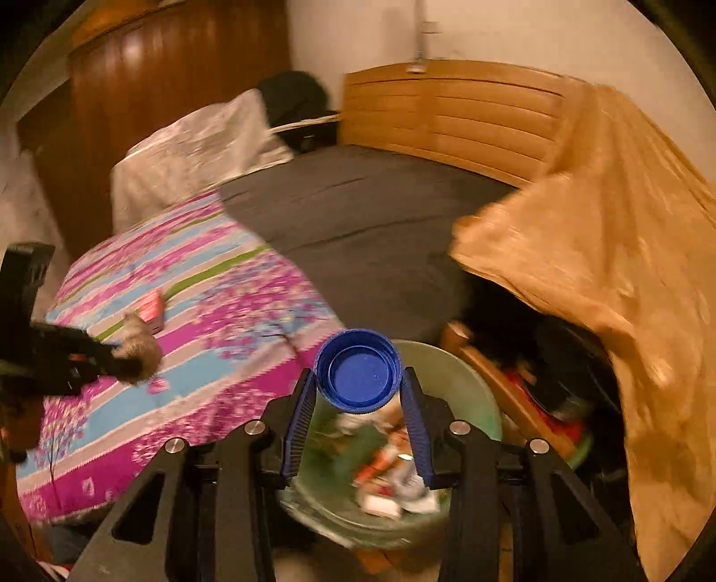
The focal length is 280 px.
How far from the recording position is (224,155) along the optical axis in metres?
1.495

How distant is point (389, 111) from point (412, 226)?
1.000 m

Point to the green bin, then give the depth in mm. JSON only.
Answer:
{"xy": [466, 381], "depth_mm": 342}

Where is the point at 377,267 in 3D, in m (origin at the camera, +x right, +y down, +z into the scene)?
(0.042, -0.083, 0.595)

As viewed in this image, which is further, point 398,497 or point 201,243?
point 201,243

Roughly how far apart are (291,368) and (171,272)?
1.808 ft

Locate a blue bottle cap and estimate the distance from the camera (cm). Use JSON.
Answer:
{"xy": [358, 370], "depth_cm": 13.5}

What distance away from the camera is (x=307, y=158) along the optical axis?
1466 millimetres

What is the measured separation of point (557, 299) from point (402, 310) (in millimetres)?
274

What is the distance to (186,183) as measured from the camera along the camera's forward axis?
4.540 feet

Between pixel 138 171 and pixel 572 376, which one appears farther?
pixel 138 171

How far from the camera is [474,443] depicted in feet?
0.233

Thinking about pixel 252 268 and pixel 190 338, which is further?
pixel 252 268

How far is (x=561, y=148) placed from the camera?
17.99 inches

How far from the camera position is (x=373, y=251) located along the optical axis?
25.46 inches

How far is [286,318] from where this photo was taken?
49.5 centimetres

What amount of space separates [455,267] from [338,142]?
158.9cm

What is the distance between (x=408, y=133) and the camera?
3.983ft

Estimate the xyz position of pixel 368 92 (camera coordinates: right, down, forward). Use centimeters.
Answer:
(6.6, -127.4, 128.1)
